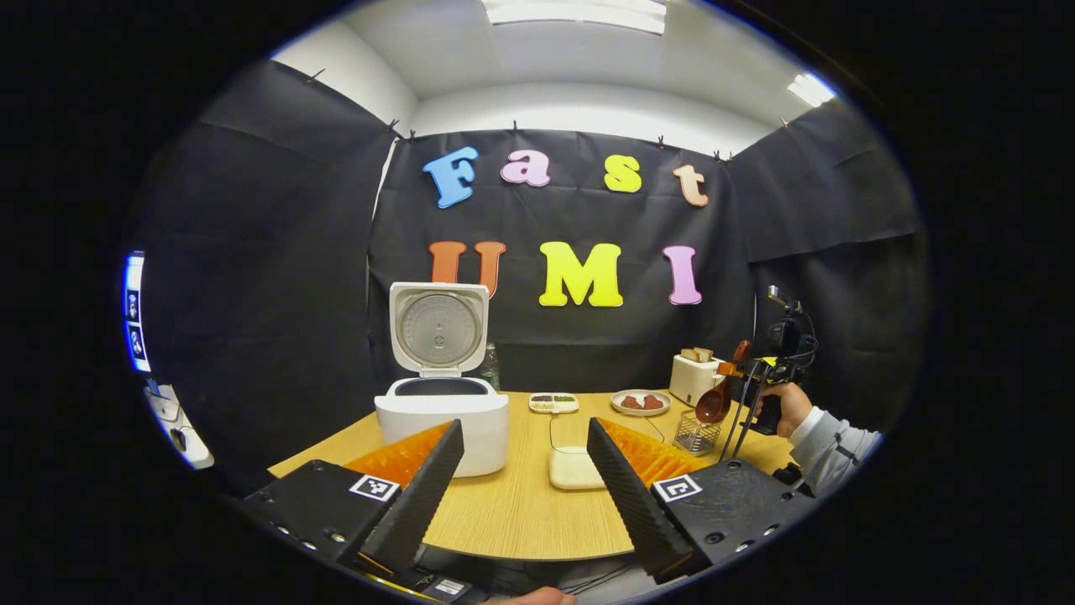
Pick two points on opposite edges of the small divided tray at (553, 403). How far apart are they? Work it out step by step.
Physical span ≈ 14.8 cm
Edges: (528, 403), (579, 403)
Apparent span = 579 - 528 = 51 px
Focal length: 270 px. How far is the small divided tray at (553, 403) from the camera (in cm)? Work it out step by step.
Distance from the camera = focal length * physical span / apparent span = 270 * 14.8 / 51 = 78.4 cm
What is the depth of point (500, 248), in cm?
100.8
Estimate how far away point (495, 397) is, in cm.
42.6
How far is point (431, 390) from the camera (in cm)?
53.6
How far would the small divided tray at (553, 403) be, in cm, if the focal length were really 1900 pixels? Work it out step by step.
Distance from the camera = focal length * physical span / apparent span = 1900 * 14.8 / 51 = 551.4 cm
